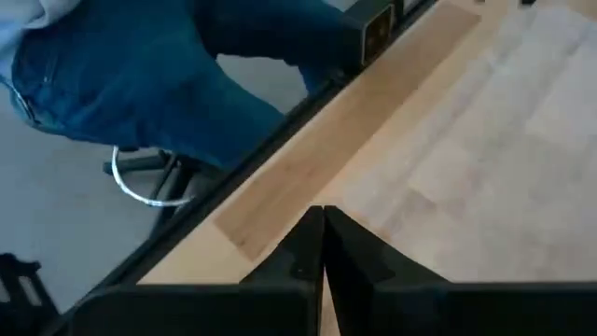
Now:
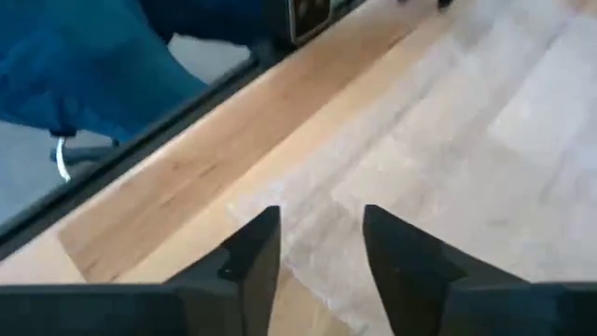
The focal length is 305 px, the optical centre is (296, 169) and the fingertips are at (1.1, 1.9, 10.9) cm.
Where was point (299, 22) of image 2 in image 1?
[367, 51]
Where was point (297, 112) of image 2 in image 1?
[371, 122]
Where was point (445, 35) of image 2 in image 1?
[482, 51]
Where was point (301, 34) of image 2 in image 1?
[367, 59]
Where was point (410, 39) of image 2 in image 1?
[454, 56]
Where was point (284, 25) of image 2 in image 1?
[358, 56]
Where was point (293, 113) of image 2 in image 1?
[368, 123]
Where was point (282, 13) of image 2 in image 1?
[354, 46]
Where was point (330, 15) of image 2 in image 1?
[388, 40]
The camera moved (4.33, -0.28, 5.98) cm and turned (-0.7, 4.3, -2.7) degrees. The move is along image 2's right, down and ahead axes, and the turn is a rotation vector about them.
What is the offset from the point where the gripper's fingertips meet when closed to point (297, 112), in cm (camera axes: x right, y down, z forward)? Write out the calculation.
Same point in image 1: (371, 122)
Lens distortion: small
Without the rotation = (371, 122) rotated by (0.7, -4.3, 2.7) degrees = (349, 122)
Parallax in x = 349 - 297 = 52 px
Pixels from centre = 349 - 296 = 53 px
Depth = (focal length * move right - pixels from centre * move ahead) / parallax = (305 * 4.33 - 53 * 5.98) / 52 = (1320.65 - 316.94) / 52 = 1003.71 / 52 = 19.3 cm
Right of the camera = (x - centre x) * depth / focal length = (297 - 296) * 19.3 / 305 = 0.1 cm
Down from the camera = (y - centre y) * depth / focal length = (112 - 169) * 19.3 / 305 = -3.6 cm
Offset = (right, down, depth) - fingertips = (0.1, -3.6, 19.3) - (1.1, 1.9, 10.9) = (-1.0, -5.5, 8.4) cm
Would the fingertips close on that exact spot? no
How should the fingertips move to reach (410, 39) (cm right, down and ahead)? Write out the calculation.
Same point in image 1: (454, 56)
Lens distortion: small
Without the rotation = (454, 56) rotated by (0.7, -4.3, 2.7) degrees = (432, 63)
Parallax in y = 63 - 39 = 24 px
Pixels from centre = 63 - 169 = -106 px
Depth = (focal length * move down - pixels from centre * move ahead) / parallax = (305 * (-0.28) - (-106) * 5.98) / 24 = (-85.4 - (-633.88)) / 24 = 548.48 / 24 = 22.9 cm
Right of the camera = (x - centre x) * depth / focal length = (410 - 296) * 22.9 / 305 = 8.6 cm
Down from the camera = (y - centre y) * depth / focal length = (39 - 169) * 22.9 / 305 = -9.8 cm
Offset = (right, down, depth) - fingertips = (8.6, -9.8, 22.9) - (1.1, 1.9, 10.9) = (7.5, -11.7, 12.0) cm
Would the fingertips close on that exact spot? no
